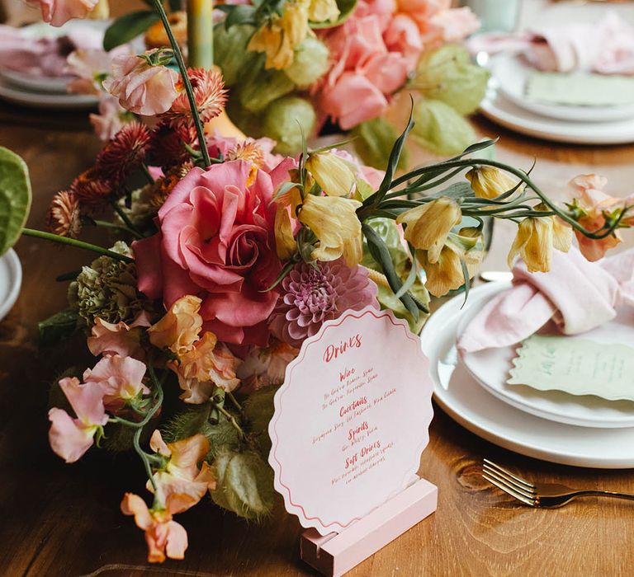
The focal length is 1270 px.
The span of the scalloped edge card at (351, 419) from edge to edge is 10 cm.
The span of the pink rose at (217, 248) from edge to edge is 11 cm.
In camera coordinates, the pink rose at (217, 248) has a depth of 80 cm.
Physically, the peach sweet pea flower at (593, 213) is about 5 cm in length.
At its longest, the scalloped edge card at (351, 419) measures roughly 15 cm.
